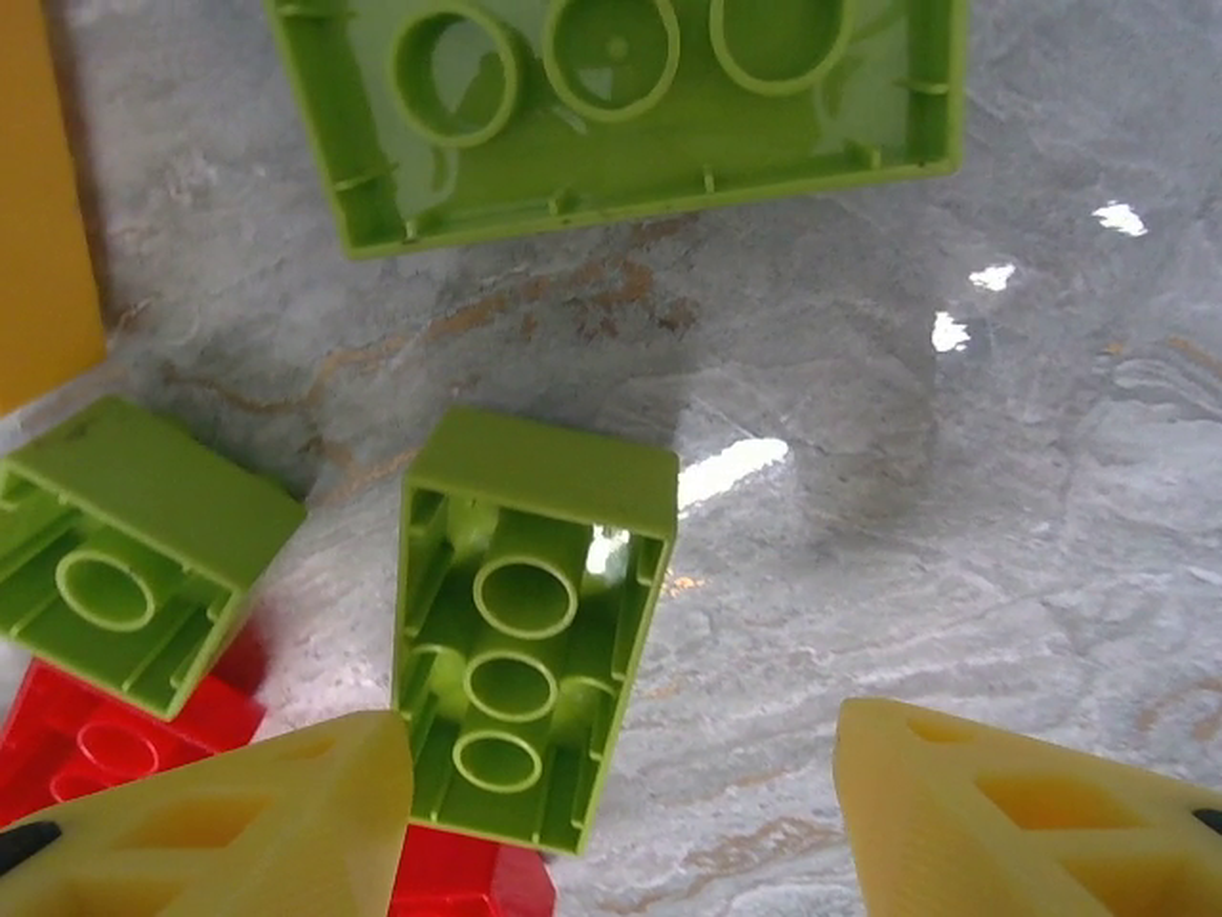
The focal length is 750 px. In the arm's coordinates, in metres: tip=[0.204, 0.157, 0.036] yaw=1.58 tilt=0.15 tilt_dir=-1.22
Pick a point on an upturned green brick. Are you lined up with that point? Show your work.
Upturned green brick: pixel (526, 650)
Where the gripper would land: (629, 697)
Gap right in the image: about -0.014 m
Gap up in the image: about 0.007 m
Image right, in the arm's axes = (cos(yaw), sin(yaw)) = (cos(1.58), sin(1.58)) = (-0.009, 1.000)
Image up, in the arm's axes = (-sin(yaw), cos(yaw)) = (-1.000, -0.009)
Move = gap right * image right + gap up * image up = -0.014 * (-0.009, 1.000) + 0.007 * (-1.000, -0.009) = (-0.007, -0.014) m
Target = tip + move = (0.204, 0.157) + (-0.007, -0.014) = (0.197, 0.143) m
Length of the move = sqrt((-0.007)^2 + (-0.014)^2) = 0.016 m
Lined up (within 0.02 m)? 0.016 < 0.02, so yes
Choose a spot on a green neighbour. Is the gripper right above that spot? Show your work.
Green neighbour: pixel (136, 545)
Where the gripper would land: (629, 697)
Gap right in the image: about -0.065 m
Gap up in the image: about 0.021 m
Image right, in the arm's axes = (cos(yaw), sin(yaw)) = (cos(1.58), sin(1.58)) = (-0.009, 1.000)
Image up, in the arm's axes = (-sin(yaw), cos(yaw)) = (-1.000, -0.009)
Move = gap right * image right + gap up * image up = -0.065 * (-0.009, 1.000) + 0.021 * (-1.000, -0.009) = (-0.020, -0.065) m
Target = tip + move = (0.204, 0.157) + (-0.020, -0.065) = (0.184, 0.092) m
Length of the move = sqrt((-0.020)^2 + (-0.065)^2) = 0.068 m
Lined up (within 0.02 m)? 0.068 >= 0.02, so no
